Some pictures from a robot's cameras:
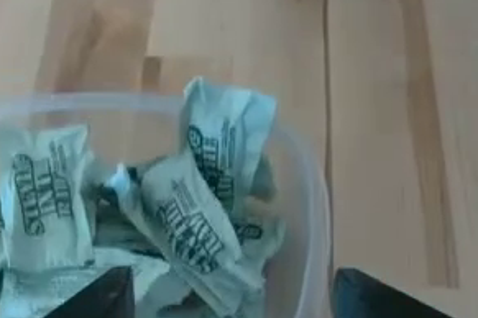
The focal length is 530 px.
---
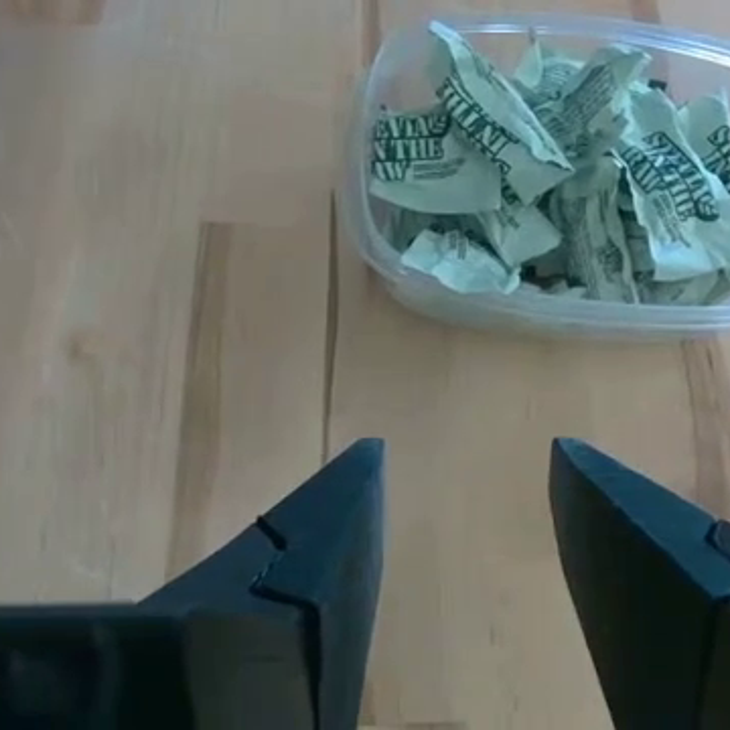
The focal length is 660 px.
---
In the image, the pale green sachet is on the right.
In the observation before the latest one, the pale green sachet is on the left.
